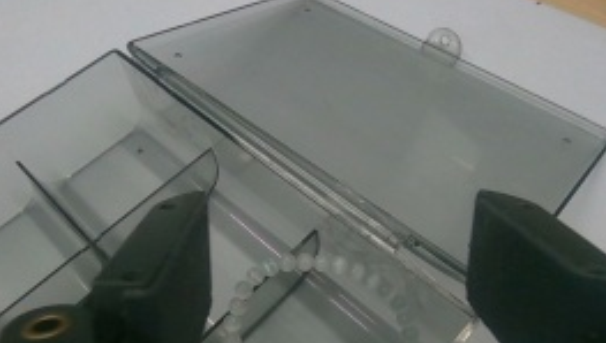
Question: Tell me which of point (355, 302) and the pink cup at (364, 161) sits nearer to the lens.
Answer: I can't tell, because I don't see any pink cup.

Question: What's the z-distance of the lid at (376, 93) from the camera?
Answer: 25.1cm

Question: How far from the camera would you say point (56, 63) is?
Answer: 28.7cm

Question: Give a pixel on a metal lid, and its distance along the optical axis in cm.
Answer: I can't find the metal lid in this picture.

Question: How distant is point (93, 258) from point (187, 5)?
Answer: 18.3cm

